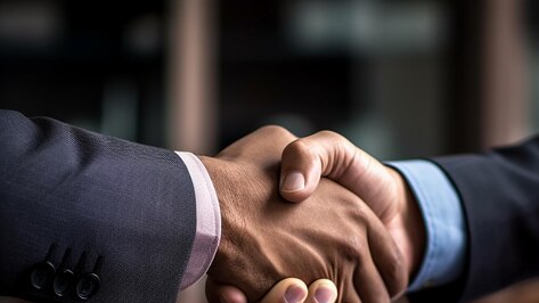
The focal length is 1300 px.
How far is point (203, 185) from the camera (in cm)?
65.6
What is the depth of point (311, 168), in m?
0.678
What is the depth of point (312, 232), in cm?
70.1
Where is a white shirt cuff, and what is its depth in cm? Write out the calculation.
Position in the image: (202, 221)
Edge pixels: (195, 155), (202, 276)
Apparent size = √((202 − 195)² + (276 − 155)²) = 121 px
Physical size ≈ 6.1 cm
Depth = focal length × physical size ÷ apparent size = 1300 × 6.1 ÷ 121 = 65.5 cm
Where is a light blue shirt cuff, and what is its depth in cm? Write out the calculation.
Position in the image: (437, 222)
Edge pixels: (424, 160), (447, 283)
Apparent size = √((447 − 424)² + (283 − 160)²) = 125 px
Physical size ≈ 7.3 cm
Depth = focal length × physical size ÷ apparent size = 1300 × 7.3 ÷ 125 = 75.9 cm
